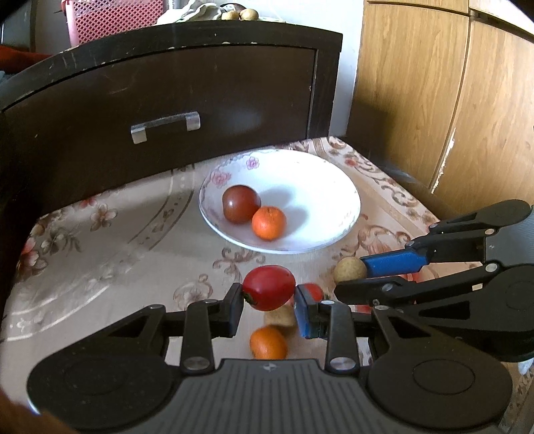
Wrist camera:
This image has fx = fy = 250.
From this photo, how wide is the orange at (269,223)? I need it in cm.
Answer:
Probably around 3.5 centimeters.
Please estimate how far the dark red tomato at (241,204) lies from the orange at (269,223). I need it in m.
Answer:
It comes to 0.036 meters.
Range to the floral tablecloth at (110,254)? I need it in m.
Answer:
Maybe 0.241 meters.
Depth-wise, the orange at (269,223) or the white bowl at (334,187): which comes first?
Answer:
It's the orange.
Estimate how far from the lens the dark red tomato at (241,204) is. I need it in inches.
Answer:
It's 10.0 inches away.
